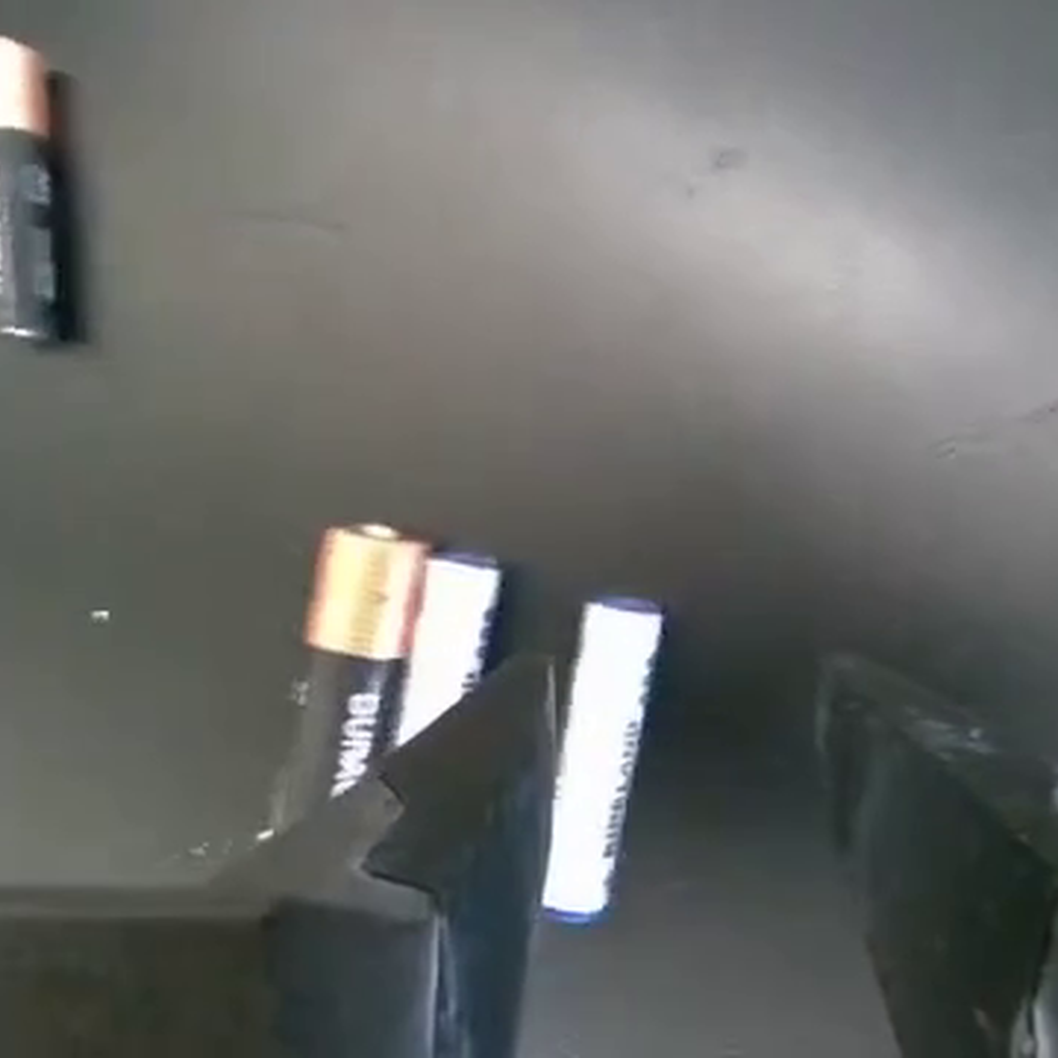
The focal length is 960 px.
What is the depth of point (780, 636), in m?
0.127
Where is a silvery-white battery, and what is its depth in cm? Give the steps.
Position in the image: (621, 627)
Edges: (568, 921), (626, 600)
Apparent size = √((626 - 568)² + (921 - 600)²) = 326 px
Physical size ≈ 4.4 cm
Distance from the camera = focal length × physical size / apparent size = 960 × 4.4 / 326 = 13.0 cm
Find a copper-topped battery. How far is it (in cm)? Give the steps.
Position in the image: (374, 562)
Edges: (354, 653), (378, 526)
Apparent size = √((378 - 354)² + (653 - 526)²) = 129 px
Physical size ≈ 1.7 cm
Distance from the camera = focal length × physical size / apparent size = 960 × 1.7 / 129 = 12.7 cm
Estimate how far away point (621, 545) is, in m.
0.130
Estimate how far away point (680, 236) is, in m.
0.129
